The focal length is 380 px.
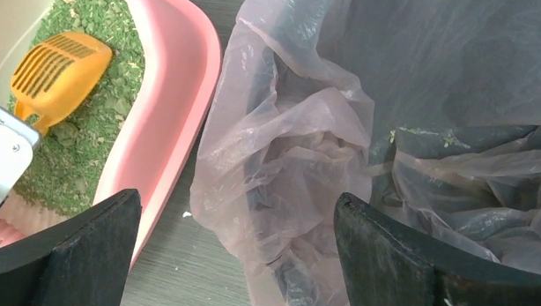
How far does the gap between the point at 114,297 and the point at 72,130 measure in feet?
1.198

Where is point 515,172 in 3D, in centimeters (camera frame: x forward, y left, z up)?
(26.5, -16.3, -1.3)

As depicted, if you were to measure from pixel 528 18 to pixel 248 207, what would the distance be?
0.184 m

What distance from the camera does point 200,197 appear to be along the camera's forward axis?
0.544 feet

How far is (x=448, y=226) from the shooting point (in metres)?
0.269

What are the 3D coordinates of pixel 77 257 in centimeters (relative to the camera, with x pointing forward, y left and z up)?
(9.1, 4.8, -2.6)

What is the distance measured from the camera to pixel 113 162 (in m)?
0.291

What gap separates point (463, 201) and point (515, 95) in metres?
0.092

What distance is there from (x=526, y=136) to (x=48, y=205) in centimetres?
49.0

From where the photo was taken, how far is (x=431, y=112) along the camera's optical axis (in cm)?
31.9

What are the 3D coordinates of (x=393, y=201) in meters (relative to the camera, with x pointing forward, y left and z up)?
(0.313, -0.098, -0.039)

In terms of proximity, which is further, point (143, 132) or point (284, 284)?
point (143, 132)

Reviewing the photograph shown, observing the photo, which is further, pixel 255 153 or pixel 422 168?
pixel 422 168

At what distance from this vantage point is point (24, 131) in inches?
10.01

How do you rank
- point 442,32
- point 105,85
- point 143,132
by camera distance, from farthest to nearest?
1. point 105,85
2. point 143,132
3. point 442,32

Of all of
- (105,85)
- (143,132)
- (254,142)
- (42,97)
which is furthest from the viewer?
(105,85)

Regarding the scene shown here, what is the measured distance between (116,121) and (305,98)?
317mm

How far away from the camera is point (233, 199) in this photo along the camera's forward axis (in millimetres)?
153

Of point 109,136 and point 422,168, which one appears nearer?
point 422,168

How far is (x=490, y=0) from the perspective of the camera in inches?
8.33

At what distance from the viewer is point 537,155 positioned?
26.0 cm

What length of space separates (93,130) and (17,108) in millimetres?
83

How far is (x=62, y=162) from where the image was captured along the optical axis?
43.5 centimetres
